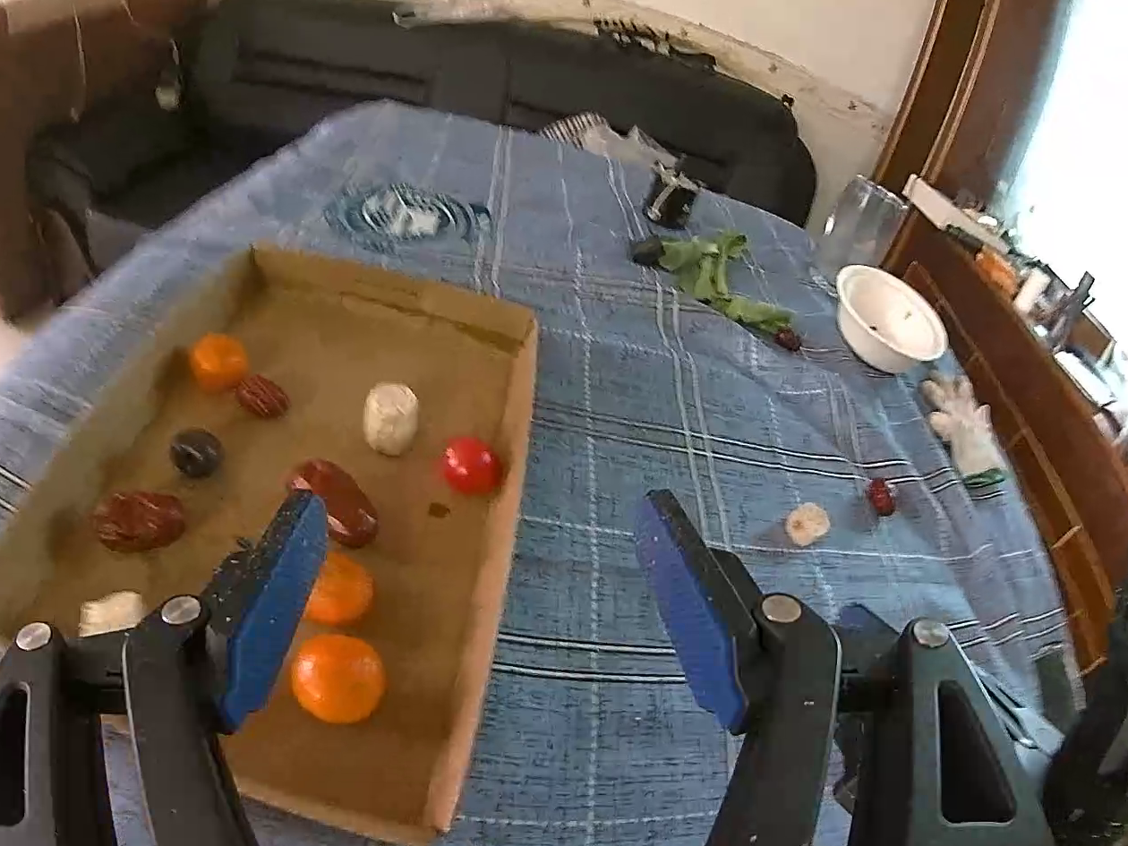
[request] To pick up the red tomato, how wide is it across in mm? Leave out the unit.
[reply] 30
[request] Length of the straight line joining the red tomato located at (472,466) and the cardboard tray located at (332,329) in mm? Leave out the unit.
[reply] 144
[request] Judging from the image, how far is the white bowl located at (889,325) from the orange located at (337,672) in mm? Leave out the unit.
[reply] 638
